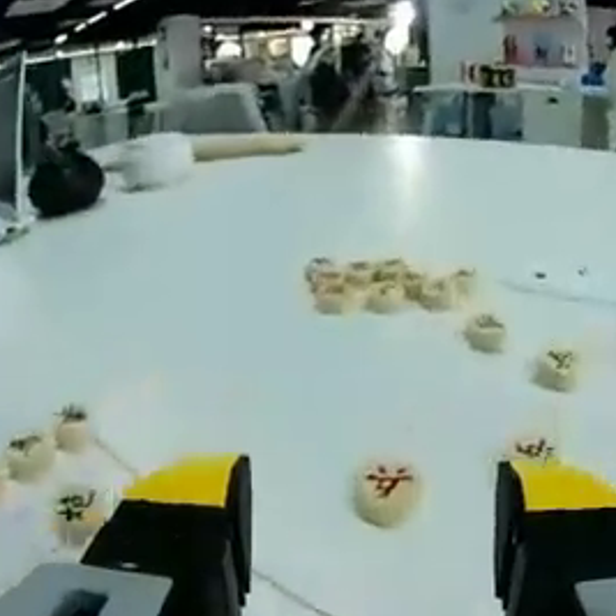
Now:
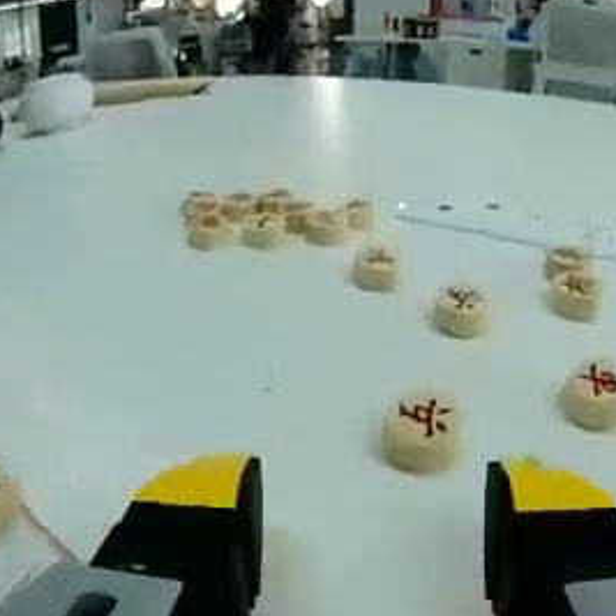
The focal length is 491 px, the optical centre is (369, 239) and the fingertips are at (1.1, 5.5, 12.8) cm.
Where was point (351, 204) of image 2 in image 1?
[459, 272]
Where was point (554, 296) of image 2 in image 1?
out of view
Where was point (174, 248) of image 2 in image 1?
[297, 312]
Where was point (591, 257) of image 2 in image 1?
out of view
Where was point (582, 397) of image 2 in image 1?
out of view
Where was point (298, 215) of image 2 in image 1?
[415, 285]
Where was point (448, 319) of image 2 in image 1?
[549, 376]
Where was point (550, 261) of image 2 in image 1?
out of view
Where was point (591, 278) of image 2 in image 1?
out of view
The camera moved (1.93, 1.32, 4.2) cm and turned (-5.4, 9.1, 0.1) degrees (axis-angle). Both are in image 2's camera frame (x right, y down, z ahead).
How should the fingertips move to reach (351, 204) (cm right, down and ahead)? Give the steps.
Match in image 1: (459, 272)
Lens distortion: small
Corrected for the turn = (459, 272) rotated by (5.4, -9.1, -0.1) degrees = (380, 225)
Shift in x = 380 - 351 = 29 px
Pixels from centre = 380 - 369 = 11 px
Depth = (focal length × move right - pixels from centre × move ahead) / shift = (491 × 1.93 - 11 × 4.2) / 29 = (947.63 - 46.2) / 29 = 901.43 / 29 = 31.1 cm
Right of the camera = (x - centre x) × depth / focal length = (351 - 369) × 31.1 / 491 = -1.1 cm
Down from the camera = (y - centre y) × depth / focal length = (204 - 239) × 31.1 / 491 = -2.2 cm
Offset = (right, down, depth) - fingertips = (-1.1, -2.2, 31.1) - (1.1, 5.5, 12.8) = (-2.2, -7.7, 18.3) cm
Would closing now pinch that exact spot? no
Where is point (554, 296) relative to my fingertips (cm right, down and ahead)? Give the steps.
Match in image 1: out of view, so can't triangulate
Estimated depth ≈ 22.6 cm
Right of the camera ≈ 9.0 cm
Down from the camera ≈ 2.8 cm
Offset = (right, down, depth) - fingertips = (9.0, 2.8, 22.6) - (1.1, 5.5, 12.8) = (7.9, -2.7, 9.8) cm
Would closing now pinch that exact spot? no
